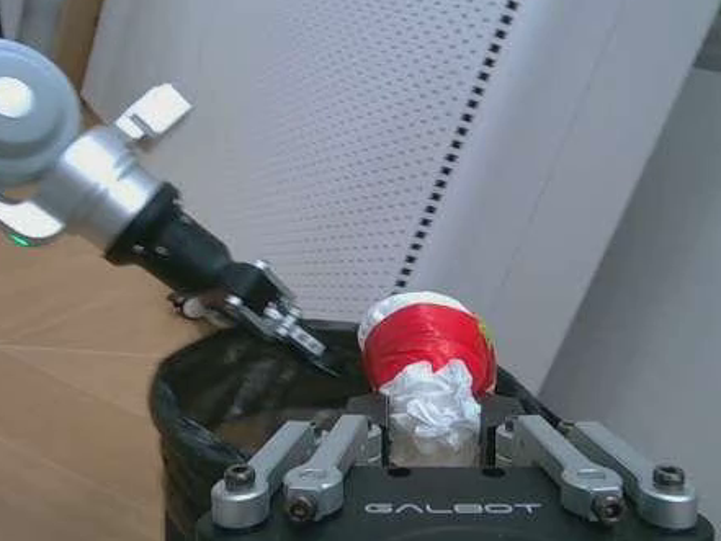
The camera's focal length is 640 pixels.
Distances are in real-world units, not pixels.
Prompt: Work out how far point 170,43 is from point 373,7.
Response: 96.5 cm

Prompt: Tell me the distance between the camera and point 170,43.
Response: 157.7 cm

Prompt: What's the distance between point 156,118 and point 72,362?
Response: 54.2 cm

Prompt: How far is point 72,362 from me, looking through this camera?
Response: 87.8 cm

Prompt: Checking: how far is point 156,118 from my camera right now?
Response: 45.1 cm

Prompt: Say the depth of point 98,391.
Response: 83.7 cm

